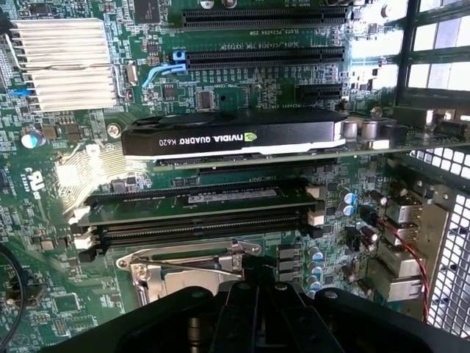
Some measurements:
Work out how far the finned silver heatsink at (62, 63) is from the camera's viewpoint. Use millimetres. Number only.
148
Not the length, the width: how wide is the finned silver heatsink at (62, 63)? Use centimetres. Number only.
4.9
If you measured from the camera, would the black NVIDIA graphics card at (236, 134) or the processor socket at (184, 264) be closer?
black NVIDIA graphics card
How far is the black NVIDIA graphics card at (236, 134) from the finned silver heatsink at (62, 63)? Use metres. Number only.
0.106
